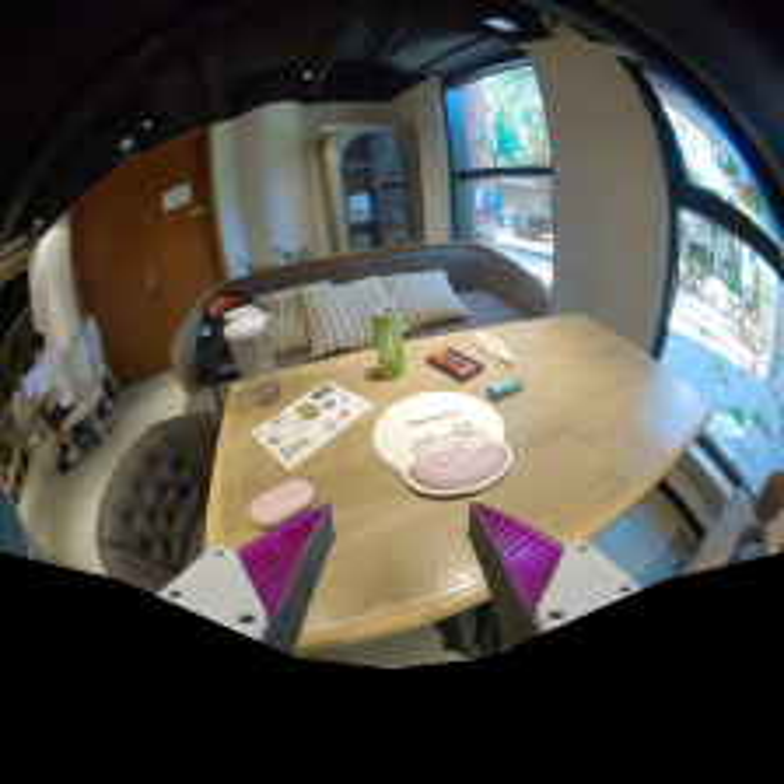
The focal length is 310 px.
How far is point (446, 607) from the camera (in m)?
0.281
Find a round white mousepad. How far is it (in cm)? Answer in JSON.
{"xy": [439, 442], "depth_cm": 50.0}
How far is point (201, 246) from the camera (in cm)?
235.4
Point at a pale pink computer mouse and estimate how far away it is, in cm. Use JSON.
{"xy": [274, 509], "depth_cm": 39.4}
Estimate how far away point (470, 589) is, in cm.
29.5
